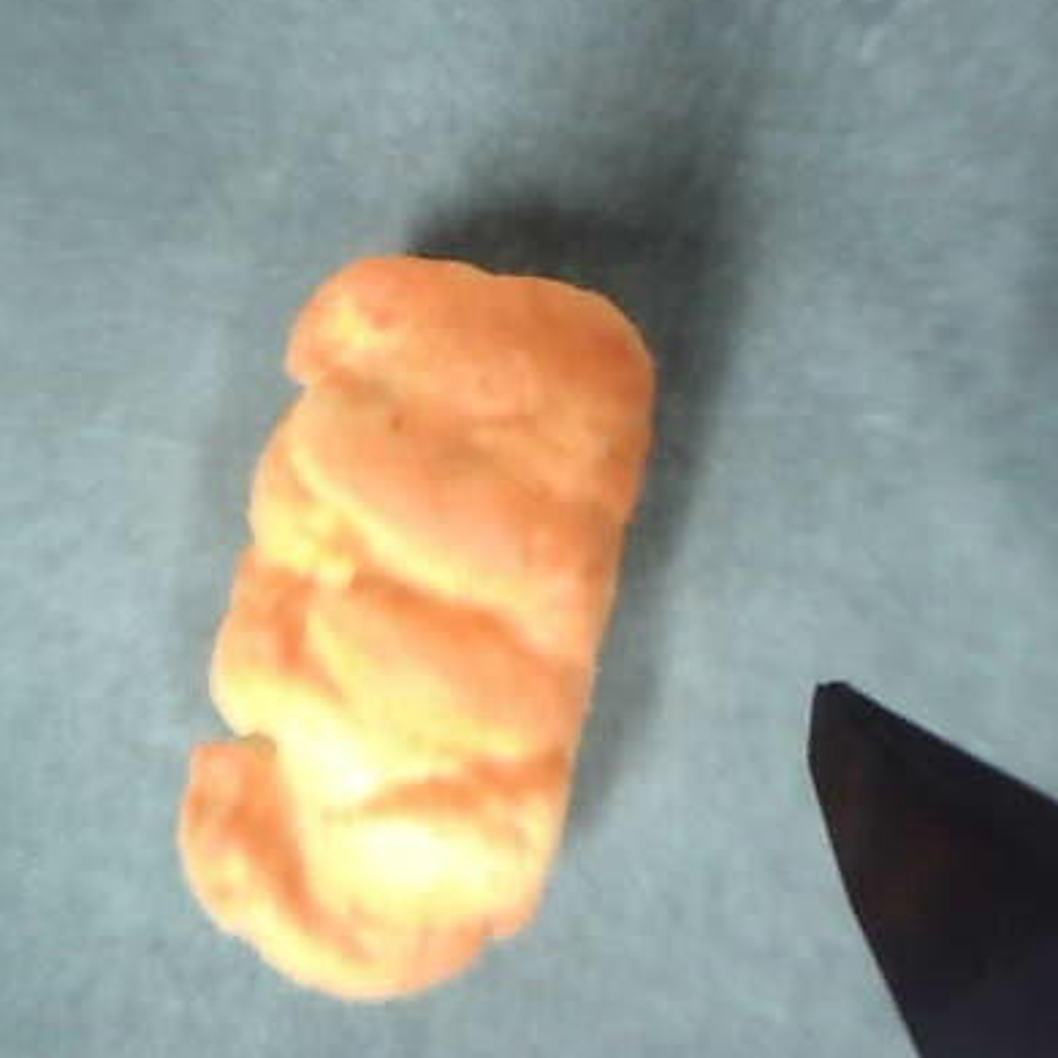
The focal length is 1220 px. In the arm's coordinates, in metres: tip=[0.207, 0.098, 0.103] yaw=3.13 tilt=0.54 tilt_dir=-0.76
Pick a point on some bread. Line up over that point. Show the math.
Bread: at (421, 619)
Spot straight below the gripper: (484, 661)
Offset right in the picture ≈ -0.008 m
Offset up in the picture ≈ 0.005 m
Picture right, in the arm's axes = (cos(yaw), sin(yaw)) = (cos(3.13), sin(3.13)) = (-1.000, 0.012)
Picture up, in the arm's axes = (-sin(yaw), cos(yaw)) = (-0.012, -1.000)
Move = offset right × picture right + offset up × picture up = -0.008 × (-1.000, 0.012) + 0.005 × (-0.012, -1.000) = (0.008, -0.005) m
Goal = tip + move = (0.207, 0.098) + (0.008, -0.005) = (0.215, 0.093) m
Distance to move = √(0.008² + (-0.005)²) = 0.009 m
Lined up before the move (within 0.02 m)? 0.009 < 0.02, so yes
